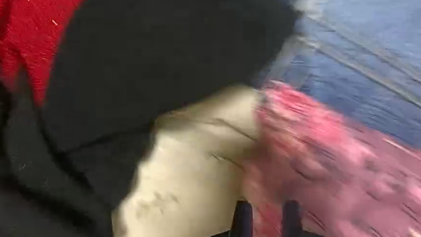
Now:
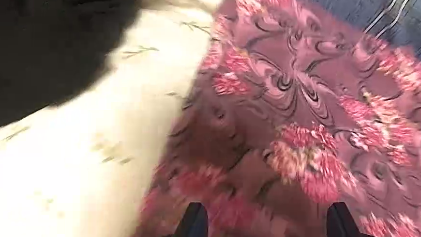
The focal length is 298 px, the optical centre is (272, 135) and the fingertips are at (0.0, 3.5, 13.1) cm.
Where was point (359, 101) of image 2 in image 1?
out of view
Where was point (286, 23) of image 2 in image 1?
[333, 166]
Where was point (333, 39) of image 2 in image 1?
[389, 179]
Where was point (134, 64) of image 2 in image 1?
[150, 222]
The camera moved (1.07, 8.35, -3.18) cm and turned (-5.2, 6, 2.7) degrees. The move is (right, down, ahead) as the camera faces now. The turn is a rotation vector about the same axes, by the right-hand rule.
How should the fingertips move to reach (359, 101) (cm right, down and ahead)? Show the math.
Match in image 1: out of view, so can't triangulate
Depth by eye: about 24.2 cm
Right of the camera: about 7.3 cm
Down from the camera: about -2.8 cm
From the fingertips = (right, down, depth) - fingertips = (7.3, -2.8, 24.2) - (0.0, 3.5, 13.1) = (7.3, -6.3, 11.1) cm
Between the fingers? no
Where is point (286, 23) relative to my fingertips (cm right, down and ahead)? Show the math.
Match in image 1: (333, 166)
Lens distortion: small
With the camera's turn undone = (333, 166) rotated by (5.2, -6, -2.7) degrees = (302, 136)
Shift in y = 136 - 23 = 113 px
Pixels from centre = 136 - 135 = 1 px
Depth = (focal length * move down - pixels from centre * move ahead) / shift = (298 * 8.35 - 1 * (-3.18)) / 113 = (2488.3 - (-3.18)) / 113 = 2491.48 / 113 = 22.0 cm
Right of the camera: about 1.1 cm
Down from the camera: about -8.6 cm
From the fingertips = (right, down, depth) - fingertips = (1.1, -8.6, 22.0) - (0.0, 3.5, 13.1) = (1.1, -12.1, 8.9) cm
Between the fingers? no
